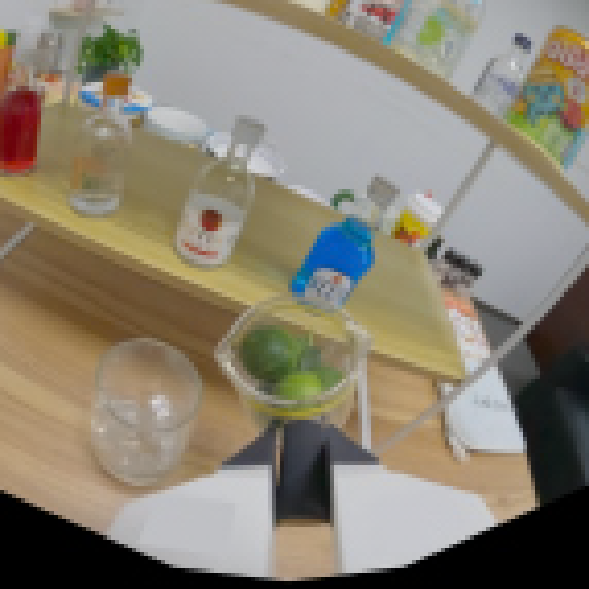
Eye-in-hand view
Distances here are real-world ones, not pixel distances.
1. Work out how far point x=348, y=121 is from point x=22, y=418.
about 198.4 centimeters
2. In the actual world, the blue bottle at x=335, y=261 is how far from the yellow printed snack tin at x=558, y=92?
about 18.1 centimeters
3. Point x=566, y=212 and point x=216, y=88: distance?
about 252.9 centimeters
